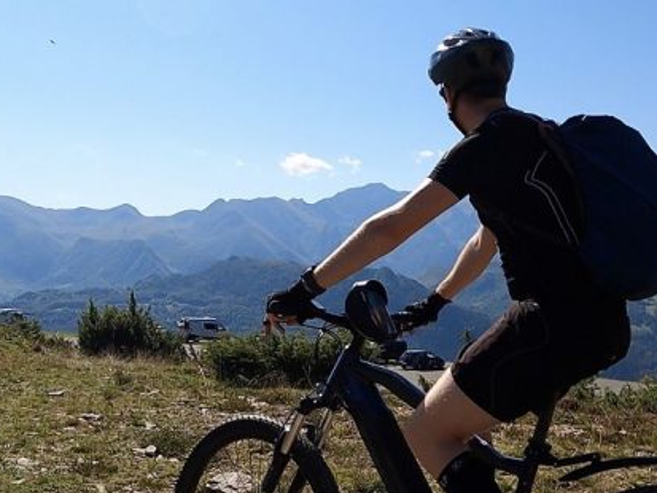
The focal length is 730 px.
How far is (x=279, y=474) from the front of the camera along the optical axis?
159 inches

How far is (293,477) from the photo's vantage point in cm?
403

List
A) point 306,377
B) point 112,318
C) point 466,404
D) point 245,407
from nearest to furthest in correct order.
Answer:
point 466,404, point 245,407, point 306,377, point 112,318

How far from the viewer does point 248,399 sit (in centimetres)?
1098

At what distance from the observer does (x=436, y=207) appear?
307 centimetres

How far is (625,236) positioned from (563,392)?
0.76m

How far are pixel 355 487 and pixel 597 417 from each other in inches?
199

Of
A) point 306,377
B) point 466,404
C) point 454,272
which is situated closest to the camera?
point 466,404

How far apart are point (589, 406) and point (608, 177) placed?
30.0 feet

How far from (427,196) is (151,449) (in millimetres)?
5997

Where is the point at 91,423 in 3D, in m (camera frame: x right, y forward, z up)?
(-2.89, 9.37, -2.16)

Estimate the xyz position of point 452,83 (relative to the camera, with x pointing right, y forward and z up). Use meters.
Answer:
(0.59, 3.38, 0.77)

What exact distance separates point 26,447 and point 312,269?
612 cm

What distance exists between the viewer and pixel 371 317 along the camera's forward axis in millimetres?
3421

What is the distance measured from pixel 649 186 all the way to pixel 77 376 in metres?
12.4

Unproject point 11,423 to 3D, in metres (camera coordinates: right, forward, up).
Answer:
(-3.81, 9.30, -2.12)

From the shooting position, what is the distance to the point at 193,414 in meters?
10.1

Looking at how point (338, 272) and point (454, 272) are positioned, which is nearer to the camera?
point (338, 272)

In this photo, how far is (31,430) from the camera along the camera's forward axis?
8916 mm

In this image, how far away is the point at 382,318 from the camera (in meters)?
3.41

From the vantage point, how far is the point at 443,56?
3418 millimetres

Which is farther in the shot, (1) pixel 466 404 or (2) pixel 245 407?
(2) pixel 245 407

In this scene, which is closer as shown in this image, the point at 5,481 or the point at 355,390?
the point at 355,390
